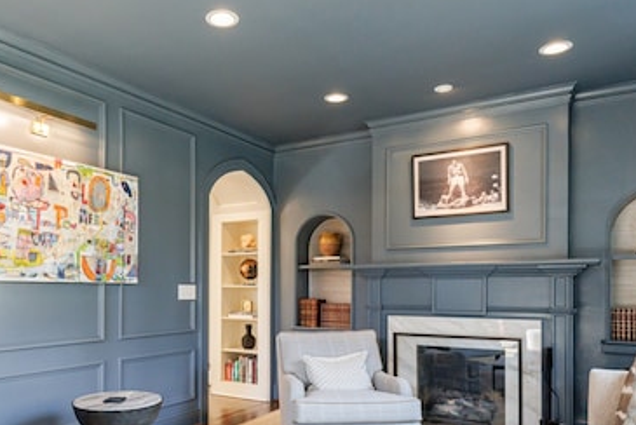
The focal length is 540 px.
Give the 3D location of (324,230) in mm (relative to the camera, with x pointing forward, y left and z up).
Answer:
(5854, -52, -209)

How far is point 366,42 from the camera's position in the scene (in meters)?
3.48

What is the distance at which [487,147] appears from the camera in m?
4.68

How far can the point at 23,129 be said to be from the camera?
318 centimetres

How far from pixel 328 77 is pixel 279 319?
2.63 metres

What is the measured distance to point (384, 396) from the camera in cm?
352

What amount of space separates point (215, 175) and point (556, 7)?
112 inches

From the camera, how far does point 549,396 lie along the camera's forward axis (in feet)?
13.6

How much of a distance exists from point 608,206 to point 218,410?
368cm

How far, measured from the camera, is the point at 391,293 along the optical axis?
15.9 ft

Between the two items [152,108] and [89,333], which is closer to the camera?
[89,333]

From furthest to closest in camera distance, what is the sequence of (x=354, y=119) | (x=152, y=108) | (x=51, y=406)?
1. (x=354, y=119)
2. (x=152, y=108)
3. (x=51, y=406)

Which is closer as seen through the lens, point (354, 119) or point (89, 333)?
point (89, 333)

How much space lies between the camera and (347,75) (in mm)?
4004

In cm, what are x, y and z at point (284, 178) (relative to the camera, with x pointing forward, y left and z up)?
(578, 37, 34)

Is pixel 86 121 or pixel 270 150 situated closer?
pixel 86 121

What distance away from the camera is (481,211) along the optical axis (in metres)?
4.64

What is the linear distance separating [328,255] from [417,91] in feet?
6.09

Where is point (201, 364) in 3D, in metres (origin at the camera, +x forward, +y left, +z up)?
(4.47, 1.00, -1.31)

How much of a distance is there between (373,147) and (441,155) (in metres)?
0.62

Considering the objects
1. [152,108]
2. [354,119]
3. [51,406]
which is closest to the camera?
[51,406]

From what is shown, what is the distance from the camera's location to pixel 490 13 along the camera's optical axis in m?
3.20

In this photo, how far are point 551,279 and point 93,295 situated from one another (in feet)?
11.0
